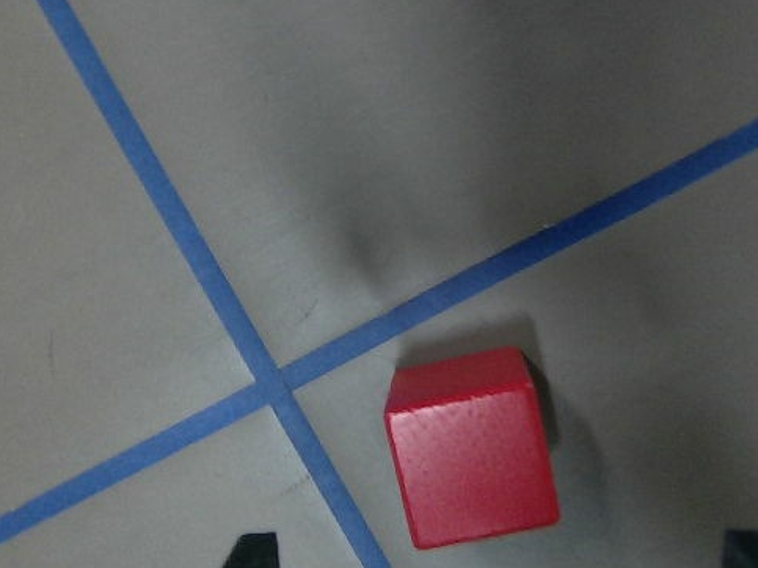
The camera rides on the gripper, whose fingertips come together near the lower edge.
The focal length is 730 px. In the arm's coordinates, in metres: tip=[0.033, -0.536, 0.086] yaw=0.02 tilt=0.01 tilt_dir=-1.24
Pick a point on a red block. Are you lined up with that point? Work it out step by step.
Red block: at (465, 424)
Spot straight below the gripper: (490, 442)
Gap right in the image: about -0.008 m
Gap up in the image: about 0.006 m
Image right, in the arm's axes = (cos(yaw), sin(yaw)) = (cos(0.02), sin(0.02)) = (1.000, 0.020)
Image up, in the arm's axes = (-sin(yaw), cos(yaw)) = (-0.020, 1.000)
Move = gap right * image right + gap up * image up = -0.008 * (1.000, 0.020) + 0.006 * (-0.020, 1.000) = (-0.008, 0.006) m
Target = tip + move = (0.033, -0.536) + (-0.008, 0.006) = (0.025, -0.530) m
Length of the move = sqrt((-0.008)^2 + 0.006^2) = 0.010 m
Lined up (within 0.02 m)? 0.010 < 0.02, so yes
